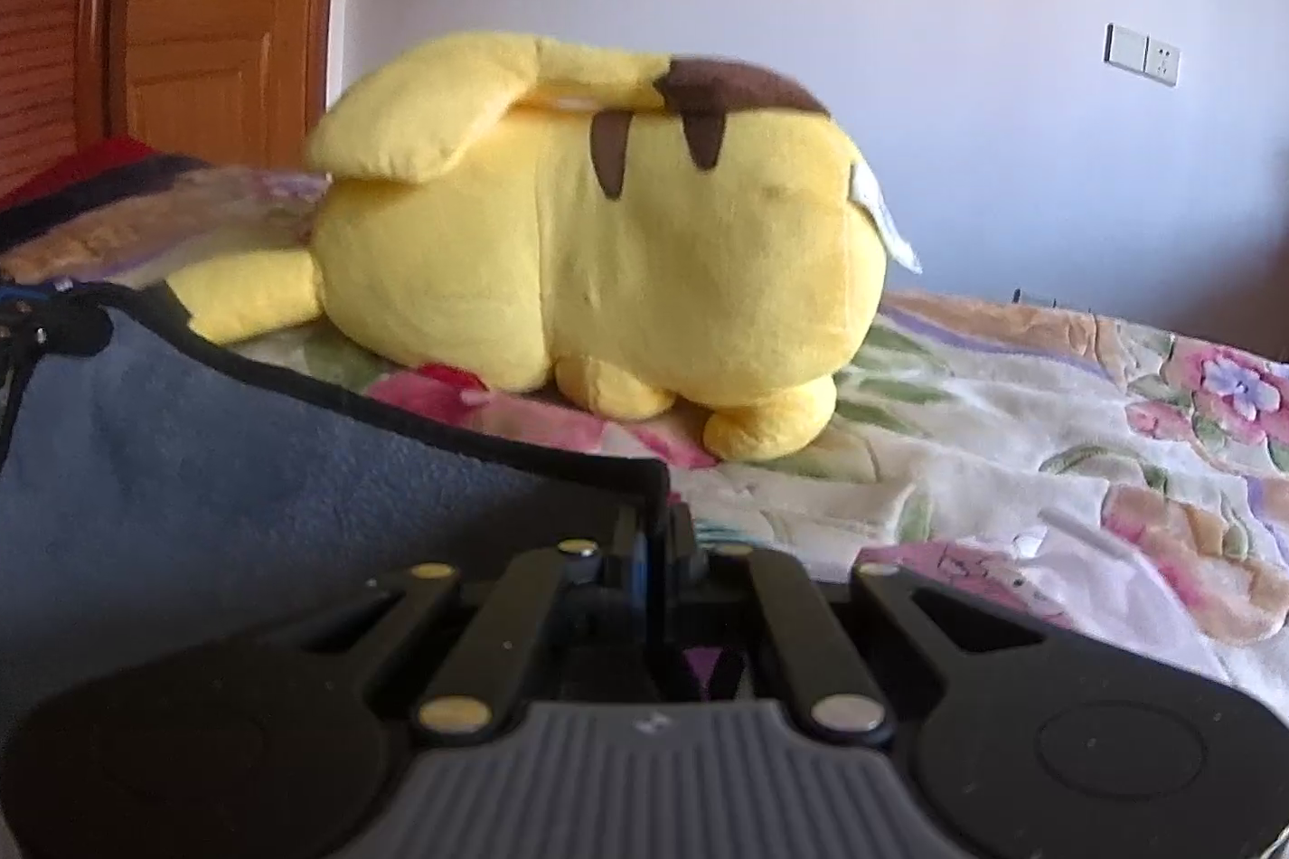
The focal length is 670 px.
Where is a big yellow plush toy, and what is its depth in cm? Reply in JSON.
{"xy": [644, 231], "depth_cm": 35.3}
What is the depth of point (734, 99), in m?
0.351
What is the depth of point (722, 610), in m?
0.091
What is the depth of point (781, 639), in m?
0.069
